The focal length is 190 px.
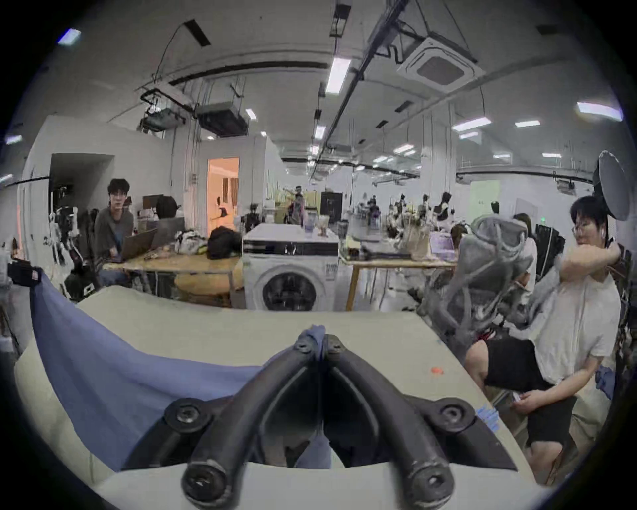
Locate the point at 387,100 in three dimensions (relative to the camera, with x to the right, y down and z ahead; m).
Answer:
(2.475, -5.563, 4.979)

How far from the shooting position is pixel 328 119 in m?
6.617

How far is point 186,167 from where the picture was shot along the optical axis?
169.87 inches

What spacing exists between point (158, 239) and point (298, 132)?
25.066 feet

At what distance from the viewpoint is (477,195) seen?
11.139 feet

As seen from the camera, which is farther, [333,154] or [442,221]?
[333,154]

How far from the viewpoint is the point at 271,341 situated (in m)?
0.661

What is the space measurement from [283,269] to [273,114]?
25.905ft

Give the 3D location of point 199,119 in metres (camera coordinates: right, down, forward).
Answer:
(-3.066, -3.486, 3.387)

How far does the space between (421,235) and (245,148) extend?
5.742 metres

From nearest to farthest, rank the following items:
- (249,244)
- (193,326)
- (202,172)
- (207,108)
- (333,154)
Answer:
(193,326), (249,244), (207,108), (202,172), (333,154)

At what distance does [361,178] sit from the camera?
738.7cm

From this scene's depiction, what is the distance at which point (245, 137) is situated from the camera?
4.838 metres

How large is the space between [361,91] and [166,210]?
683.1cm

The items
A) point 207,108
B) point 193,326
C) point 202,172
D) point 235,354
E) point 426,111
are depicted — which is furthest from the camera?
point 202,172

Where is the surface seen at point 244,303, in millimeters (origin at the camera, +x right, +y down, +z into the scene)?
(-512, 334, 1215)

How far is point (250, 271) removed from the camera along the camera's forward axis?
1.098 meters

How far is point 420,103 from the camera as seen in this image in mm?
4565

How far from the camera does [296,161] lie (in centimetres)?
725.7

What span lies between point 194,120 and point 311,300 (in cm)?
637.7

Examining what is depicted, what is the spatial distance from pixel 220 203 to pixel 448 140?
776.7 centimetres

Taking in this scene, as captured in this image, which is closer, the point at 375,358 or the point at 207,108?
the point at 375,358

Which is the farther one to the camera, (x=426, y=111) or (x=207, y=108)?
(x=426, y=111)
